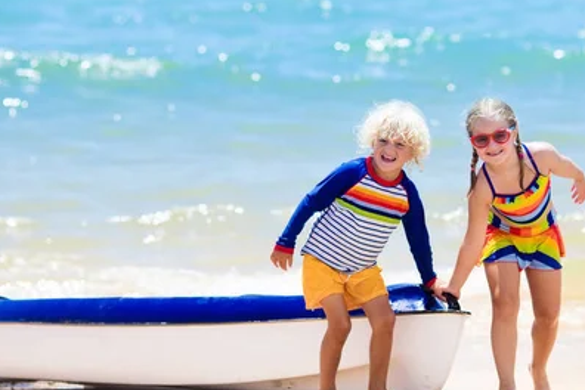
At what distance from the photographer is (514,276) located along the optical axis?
1169 cm

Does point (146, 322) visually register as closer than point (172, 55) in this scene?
Yes

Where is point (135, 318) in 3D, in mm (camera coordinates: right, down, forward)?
(-673, 527, 12780)

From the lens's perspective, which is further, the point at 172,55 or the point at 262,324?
the point at 172,55

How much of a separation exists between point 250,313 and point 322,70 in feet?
62.4

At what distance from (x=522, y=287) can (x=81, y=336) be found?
19.2ft

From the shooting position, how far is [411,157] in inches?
457

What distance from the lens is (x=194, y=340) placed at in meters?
12.7

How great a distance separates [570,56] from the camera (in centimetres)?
3232

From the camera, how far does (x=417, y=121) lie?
1160cm

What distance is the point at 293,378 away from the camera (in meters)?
12.6

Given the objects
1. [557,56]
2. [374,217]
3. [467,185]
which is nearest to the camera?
[374,217]

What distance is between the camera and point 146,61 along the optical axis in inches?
1275

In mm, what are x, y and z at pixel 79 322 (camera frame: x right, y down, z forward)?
(-926, 554, 12967)

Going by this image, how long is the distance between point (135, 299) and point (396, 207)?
5.64 ft

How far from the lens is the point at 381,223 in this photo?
11.7m

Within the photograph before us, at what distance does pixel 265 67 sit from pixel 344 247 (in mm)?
19927

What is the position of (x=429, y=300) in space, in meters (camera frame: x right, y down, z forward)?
(0.55, 0.43, 12.04)

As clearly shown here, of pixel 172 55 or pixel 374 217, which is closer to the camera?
pixel 374 217

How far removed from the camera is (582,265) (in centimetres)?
1930

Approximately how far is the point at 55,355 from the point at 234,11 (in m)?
23.8

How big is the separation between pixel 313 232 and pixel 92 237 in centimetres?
963

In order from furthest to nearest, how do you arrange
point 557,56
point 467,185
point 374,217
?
1. point 557,56
2. point 467,185
3. point 374,217
